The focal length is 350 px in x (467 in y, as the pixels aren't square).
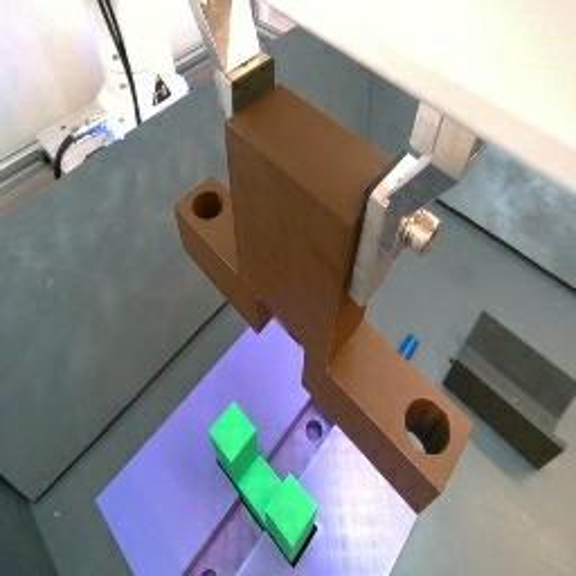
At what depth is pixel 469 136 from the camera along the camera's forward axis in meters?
0.085

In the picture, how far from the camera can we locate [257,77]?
0.478ft

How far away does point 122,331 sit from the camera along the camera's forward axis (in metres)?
0.421

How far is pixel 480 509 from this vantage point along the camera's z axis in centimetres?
37.4

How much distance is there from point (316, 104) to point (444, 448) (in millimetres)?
518

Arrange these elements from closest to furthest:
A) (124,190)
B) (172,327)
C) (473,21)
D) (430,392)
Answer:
(473,21), (430,392), (124,190), (172,327)

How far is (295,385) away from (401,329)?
0.183m

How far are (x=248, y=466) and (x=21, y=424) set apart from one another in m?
0.245

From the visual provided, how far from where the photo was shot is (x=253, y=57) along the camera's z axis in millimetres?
147

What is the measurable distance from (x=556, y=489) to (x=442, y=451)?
13.26 inches

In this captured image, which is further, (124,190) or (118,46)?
(118,46)

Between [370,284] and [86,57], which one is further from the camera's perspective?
[86,57]

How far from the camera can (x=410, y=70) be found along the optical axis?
70 mm

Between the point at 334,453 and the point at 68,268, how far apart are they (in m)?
0.322

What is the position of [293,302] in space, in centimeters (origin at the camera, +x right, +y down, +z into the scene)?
(0.6, 0.4, 16.6)

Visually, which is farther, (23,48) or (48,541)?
(23,48)

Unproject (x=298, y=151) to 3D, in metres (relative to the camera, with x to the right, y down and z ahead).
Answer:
(0.006, -0.039, 0.133)

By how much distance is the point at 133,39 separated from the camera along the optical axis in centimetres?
50.1

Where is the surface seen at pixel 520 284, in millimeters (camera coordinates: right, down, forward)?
(357, -7, 519)

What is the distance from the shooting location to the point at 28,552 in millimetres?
337

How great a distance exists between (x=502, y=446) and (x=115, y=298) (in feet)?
1.550

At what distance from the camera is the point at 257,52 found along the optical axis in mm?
149

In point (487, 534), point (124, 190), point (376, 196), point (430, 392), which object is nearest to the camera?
point (376, 196)
